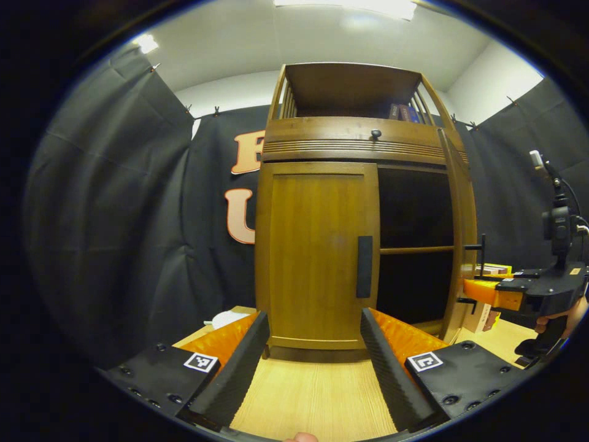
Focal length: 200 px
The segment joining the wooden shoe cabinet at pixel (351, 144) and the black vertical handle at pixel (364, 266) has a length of 331 millimeters.
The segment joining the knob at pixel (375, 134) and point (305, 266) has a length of 402 millimeters.
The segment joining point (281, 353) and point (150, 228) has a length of 807 millimeters.
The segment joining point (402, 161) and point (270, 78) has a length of 1407 millimeters.
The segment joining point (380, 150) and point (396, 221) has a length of 401 millimeters.
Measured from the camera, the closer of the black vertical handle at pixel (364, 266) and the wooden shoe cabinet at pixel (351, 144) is the black vertical handle.
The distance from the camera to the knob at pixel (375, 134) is 417 millimeters.
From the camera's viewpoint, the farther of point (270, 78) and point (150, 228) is point (270, 78).
